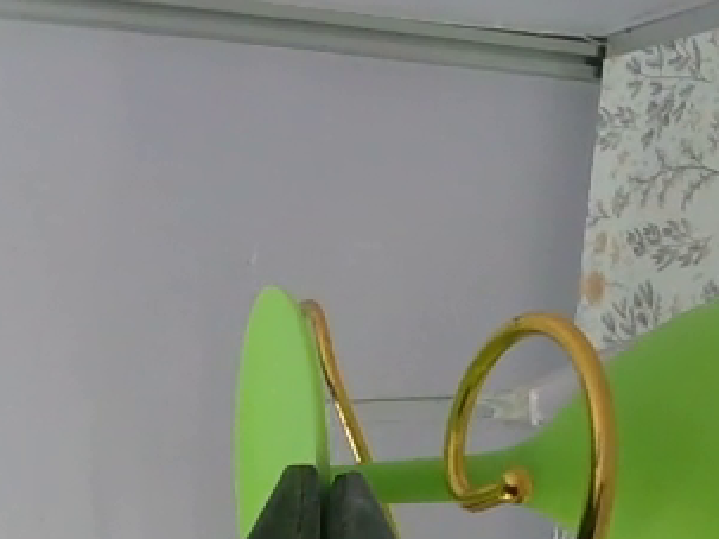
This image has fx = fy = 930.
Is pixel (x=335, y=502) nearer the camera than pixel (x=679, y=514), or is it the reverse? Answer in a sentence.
Comparing pixel (x=335, y=502) and pixel (x=679, y=514), the smaller distance from the camera belongs to pixel (x=335, y=502).
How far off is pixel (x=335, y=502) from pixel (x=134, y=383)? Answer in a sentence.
The Euclidean distance from pixel (x=134, y=383) to pixel (x=335, y=502) measures 69.7 cm.
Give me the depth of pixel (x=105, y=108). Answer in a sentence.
Pixel (x=105, y=108) lies at roughly 76.1 cm from the camera.
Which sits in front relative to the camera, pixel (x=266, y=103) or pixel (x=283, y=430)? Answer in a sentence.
Measured from the camera, the closer of pixel (x=266, y=103) and pixel (x=283, y=430) is pixel (x=283, y=430).
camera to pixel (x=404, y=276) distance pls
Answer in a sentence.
In camera coordinates, pixel (x=404, y=276) has a depth of 83.6 cm.
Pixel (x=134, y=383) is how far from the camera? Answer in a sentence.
Pixel (x=134, y=383) lies at roughly 78.6 cm from the camera.
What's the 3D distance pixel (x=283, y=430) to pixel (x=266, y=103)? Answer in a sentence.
A string stretched from pixel (x=283, y=430) to pixel (x=266, y=103) would measure 65.6 cm.
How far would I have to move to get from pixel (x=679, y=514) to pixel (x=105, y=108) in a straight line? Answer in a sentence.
Measured point to point, pixel (x=679, y=514) and pixel (x=105, y=108) are 66.7 cm apart.
